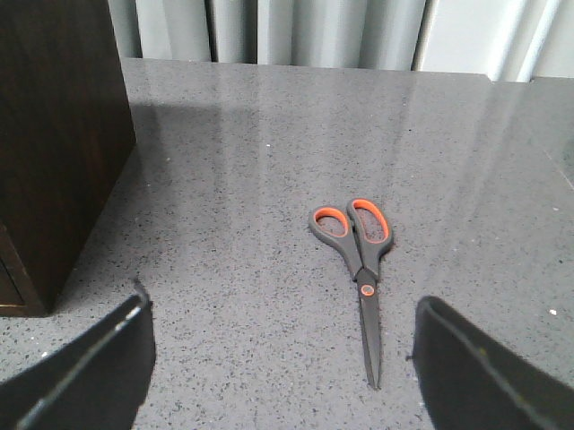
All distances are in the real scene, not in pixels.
the spot at 556,86 / the spot at 465,260 distance: 46.7 centimetres.
depth at the spot at 556,86: 70.5 centimetres.
the spot at 532,232 camera range: 43.6 centimetres.
the spot at 415,374 camera range: 9.7 centimetres.
the spot at 465,260 depth from viewpoint: 40.3 centimetres.
distance from camera to the spot at 13,374: 30.2 centimetres.
measured depth of the spot at 56,233: 33.9 centimetres.
